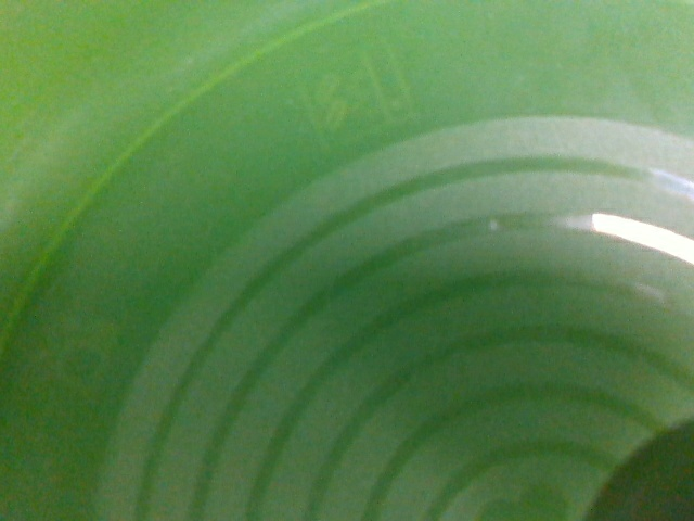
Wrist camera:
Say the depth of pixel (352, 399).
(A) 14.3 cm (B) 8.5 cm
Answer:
B
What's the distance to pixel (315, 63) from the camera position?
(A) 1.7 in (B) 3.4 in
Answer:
B
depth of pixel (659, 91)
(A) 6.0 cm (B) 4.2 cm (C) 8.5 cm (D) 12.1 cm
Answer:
C
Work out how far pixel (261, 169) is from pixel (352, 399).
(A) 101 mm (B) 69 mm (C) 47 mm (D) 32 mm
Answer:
D
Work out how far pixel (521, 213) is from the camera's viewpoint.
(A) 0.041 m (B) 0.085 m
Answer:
B
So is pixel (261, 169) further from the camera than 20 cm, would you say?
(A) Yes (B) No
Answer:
B
